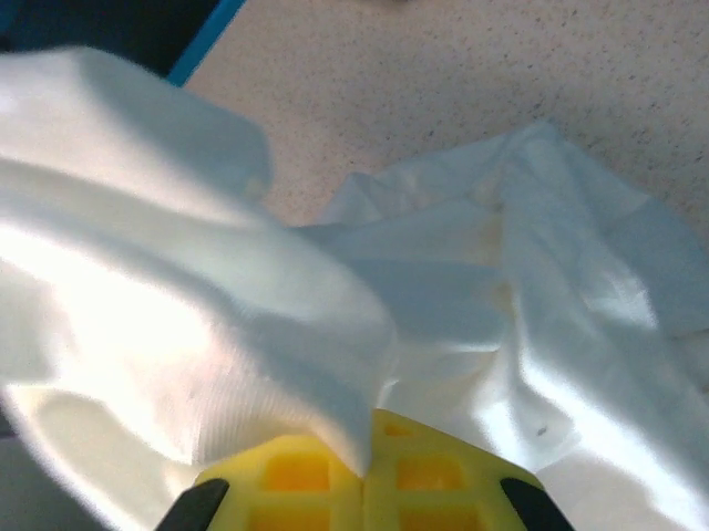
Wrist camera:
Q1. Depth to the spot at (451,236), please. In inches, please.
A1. 11.9 inches

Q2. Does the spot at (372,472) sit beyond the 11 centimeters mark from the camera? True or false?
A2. false

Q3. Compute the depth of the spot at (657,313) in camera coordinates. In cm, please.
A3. 23.4 centimeters

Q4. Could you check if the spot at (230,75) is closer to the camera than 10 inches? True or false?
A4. false

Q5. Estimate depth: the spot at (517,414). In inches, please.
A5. 9.0 inches

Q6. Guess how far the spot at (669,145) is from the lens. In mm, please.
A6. 275 millimeters

